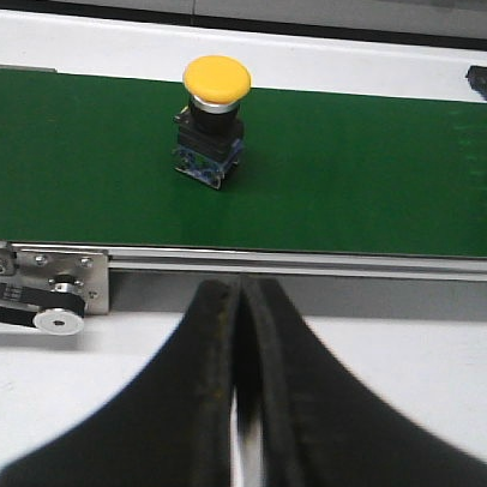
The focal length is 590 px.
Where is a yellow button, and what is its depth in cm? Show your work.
Pixel: (215, 78)
Edge pixels: (184, 79), (250, 79)
Size in pixels = 250 - 184 = 66 px
Physical size ≈ 3.7 cm
Depth = focal length * physical size / size in pixels = 590 * 3.7 / 66 = 33.1 cm
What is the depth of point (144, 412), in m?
0.071
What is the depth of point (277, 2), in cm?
58.6
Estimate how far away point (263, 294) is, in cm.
10.9
